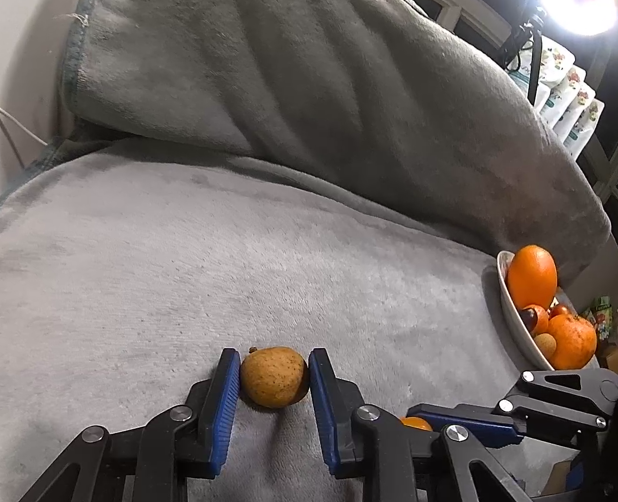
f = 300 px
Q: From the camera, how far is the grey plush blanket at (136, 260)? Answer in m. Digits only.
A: 0.140
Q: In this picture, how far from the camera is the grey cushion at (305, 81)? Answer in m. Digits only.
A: 0.199
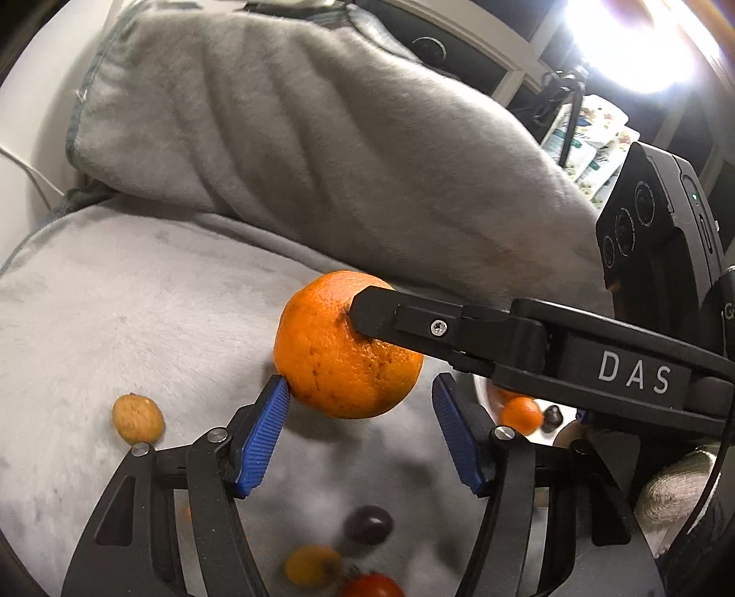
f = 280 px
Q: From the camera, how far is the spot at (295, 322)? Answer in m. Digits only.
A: 0.120
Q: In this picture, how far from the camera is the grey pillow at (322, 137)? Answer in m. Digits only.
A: 0.173
